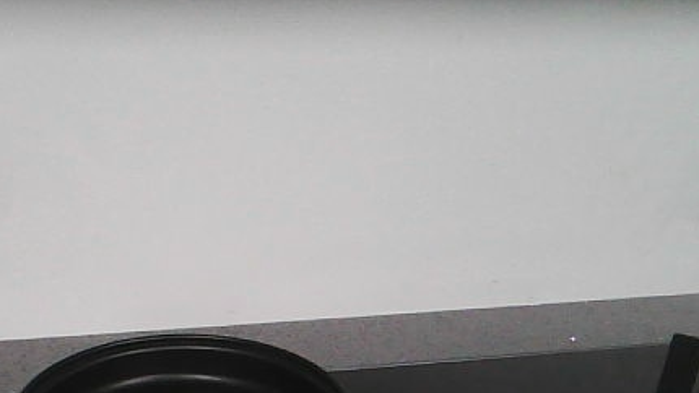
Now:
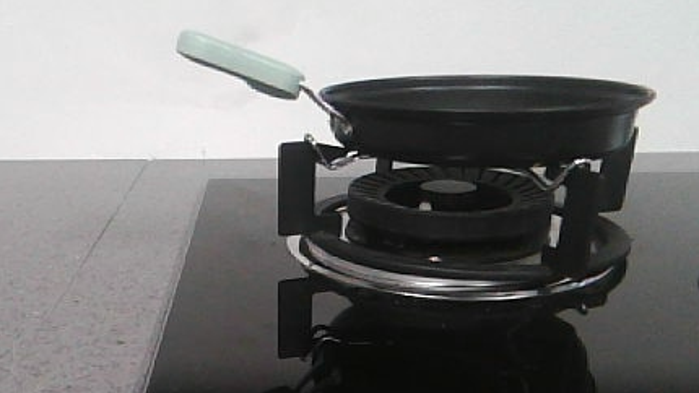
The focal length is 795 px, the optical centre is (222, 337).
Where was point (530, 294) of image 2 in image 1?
out of view
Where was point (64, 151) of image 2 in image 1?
out of view
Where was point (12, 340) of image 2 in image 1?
out of view
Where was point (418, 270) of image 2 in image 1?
out of view
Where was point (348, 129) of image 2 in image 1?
out of view
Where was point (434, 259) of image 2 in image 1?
out of view
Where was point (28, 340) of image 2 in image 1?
out of view
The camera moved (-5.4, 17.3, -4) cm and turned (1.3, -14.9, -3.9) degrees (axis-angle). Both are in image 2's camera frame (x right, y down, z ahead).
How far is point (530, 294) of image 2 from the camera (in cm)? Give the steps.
Match in image 1: out of view, so can't triangulate
Depth by eye ≈ 37.3 cm
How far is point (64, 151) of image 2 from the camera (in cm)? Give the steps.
Match in image 1: out of view, so can't triangulate
Depth by eye ≈ 72.1 cm
